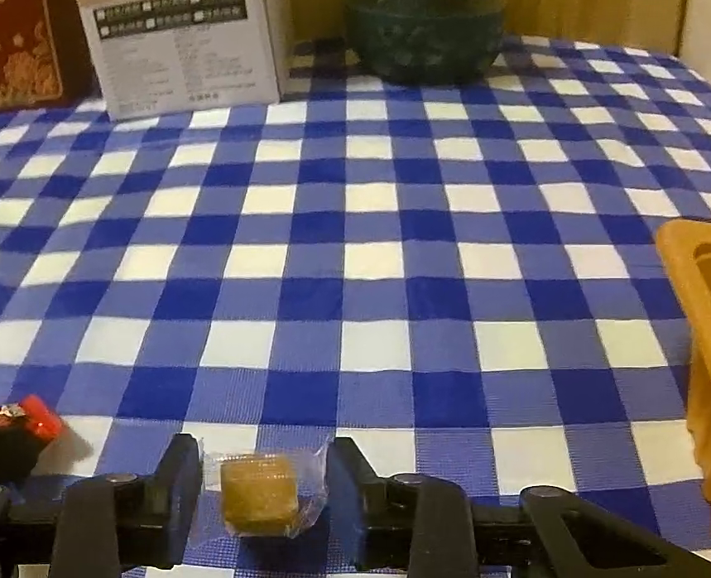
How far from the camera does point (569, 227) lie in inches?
12.01

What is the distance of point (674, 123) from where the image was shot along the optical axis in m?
0.408

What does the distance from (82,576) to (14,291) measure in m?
0.252

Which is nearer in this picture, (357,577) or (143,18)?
(357,577)

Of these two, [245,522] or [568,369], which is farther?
[568,369]

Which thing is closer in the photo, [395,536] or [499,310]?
[395,536]

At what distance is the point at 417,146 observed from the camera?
370 millimetres

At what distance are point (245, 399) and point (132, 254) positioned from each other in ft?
0.377

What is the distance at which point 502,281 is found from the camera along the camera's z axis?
27.3 cm

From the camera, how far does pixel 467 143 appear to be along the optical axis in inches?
14.75

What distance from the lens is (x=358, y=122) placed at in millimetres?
396

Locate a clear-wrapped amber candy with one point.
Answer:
[260,485]

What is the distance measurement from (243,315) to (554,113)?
277 millimetres

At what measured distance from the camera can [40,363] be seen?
0.236m

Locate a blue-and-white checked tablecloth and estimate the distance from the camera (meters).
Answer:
[347,243], 0.295 meters

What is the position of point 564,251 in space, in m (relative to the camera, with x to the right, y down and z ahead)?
(0.102, -0.018, 0.290)

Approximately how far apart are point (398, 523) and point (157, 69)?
15.44 inches

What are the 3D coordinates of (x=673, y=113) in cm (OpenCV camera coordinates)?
(25.1, -13.5, 42.5)

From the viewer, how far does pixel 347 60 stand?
0.486 meters
